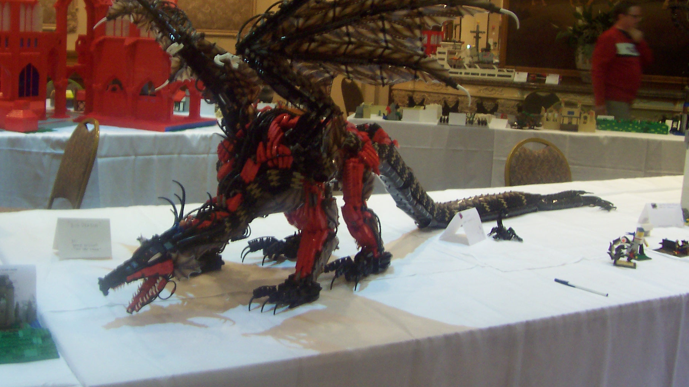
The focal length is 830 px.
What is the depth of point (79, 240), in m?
2.19
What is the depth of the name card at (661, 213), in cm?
295.1
